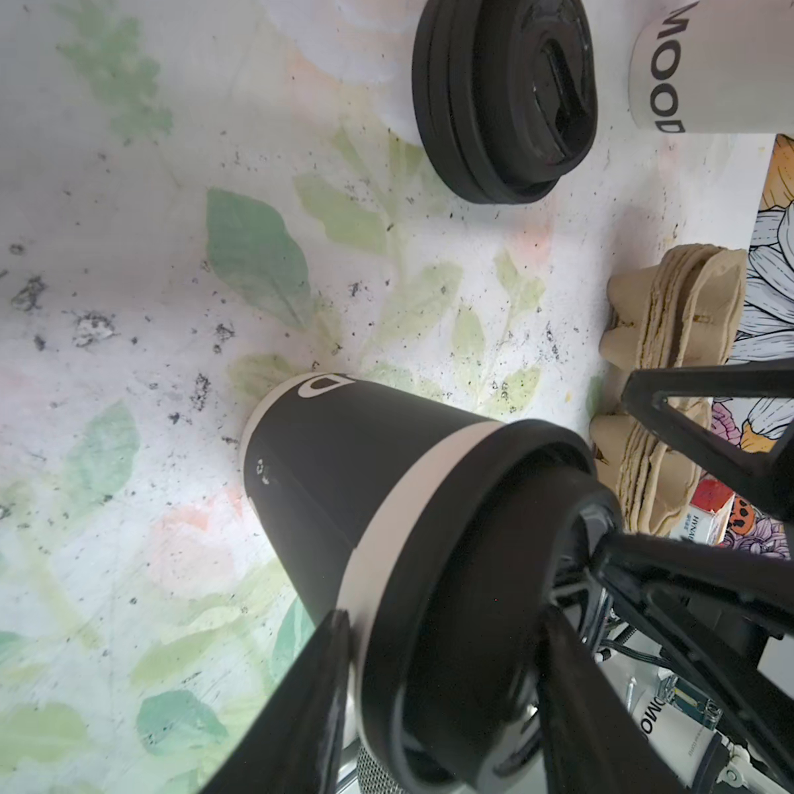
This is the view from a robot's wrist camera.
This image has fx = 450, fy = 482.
(1) Which way is the black lid at (502, 56) from the fingertips, left or right, and how far? Round it.
Solution: My estimate is 2 cm right.
(2) How should the TCP move vertically in its camera image, up or down, to point straight at the black lid at (502, 56)?
Solution: Up, in its own frame.
